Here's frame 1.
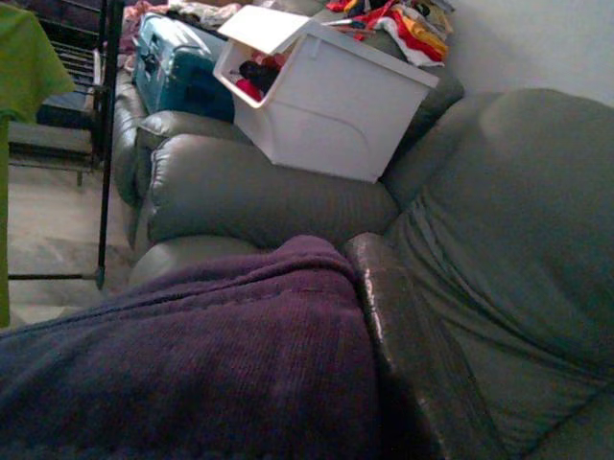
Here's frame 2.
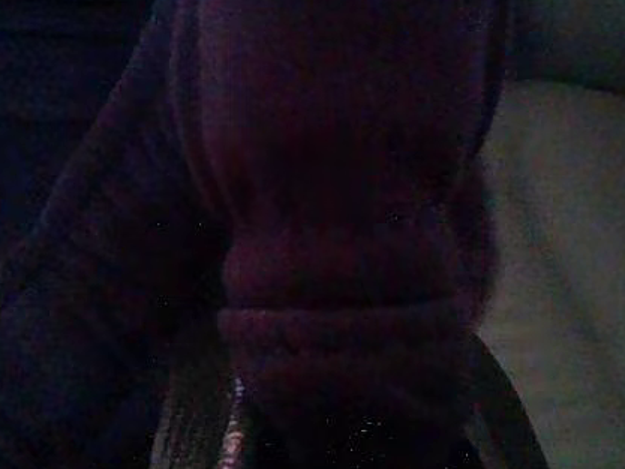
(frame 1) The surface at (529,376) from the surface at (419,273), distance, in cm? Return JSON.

{"estimate_cm": 24.6}

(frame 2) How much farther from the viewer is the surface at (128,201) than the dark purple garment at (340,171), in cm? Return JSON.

{"estimate_cm": 2.7}

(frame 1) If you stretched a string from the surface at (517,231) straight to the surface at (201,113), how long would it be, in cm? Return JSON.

{"estimate_cm": 77.3}

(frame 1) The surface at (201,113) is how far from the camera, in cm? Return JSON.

{"estimate_cm": 99.7}

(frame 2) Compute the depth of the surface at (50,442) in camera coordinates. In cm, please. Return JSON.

{"estimate_cm": 9.0}

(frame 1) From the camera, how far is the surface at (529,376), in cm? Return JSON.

{"estimate_cm": 63.3}

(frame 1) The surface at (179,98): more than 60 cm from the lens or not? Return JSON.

{"estimate": true}

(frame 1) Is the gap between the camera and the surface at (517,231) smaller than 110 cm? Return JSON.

{"estimate": true}

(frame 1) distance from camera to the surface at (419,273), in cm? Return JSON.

{"estimate_cm": 76.3}

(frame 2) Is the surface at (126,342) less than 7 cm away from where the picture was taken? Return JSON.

{"estimate": false}

